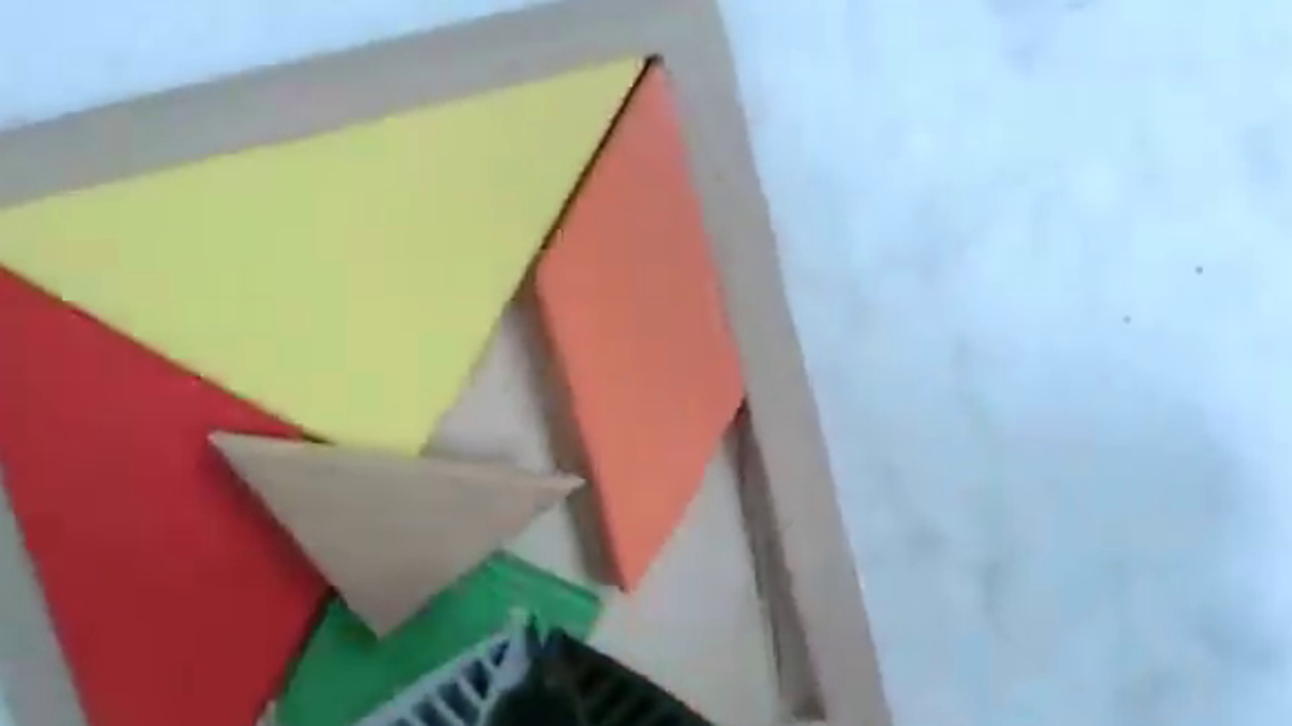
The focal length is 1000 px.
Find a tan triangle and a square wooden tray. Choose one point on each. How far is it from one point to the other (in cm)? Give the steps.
Tan triangle: at (386, 513), depth ≈ 13.8 cm
Square wooden tray: at (333, 76), depth ≈ 13.7 cm
Gap across the image ≈ 6.0 cm
Depth gap = 13.8 - 13.7 = 0.1 cm
Straight-line distance = sqrt(gap across the image^2 + depth gap^2) = sqrt(6.0^2 + 0.1^2) = 6.0 cm
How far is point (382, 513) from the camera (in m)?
0.138
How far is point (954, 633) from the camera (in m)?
0.164
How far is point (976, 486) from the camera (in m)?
0.162
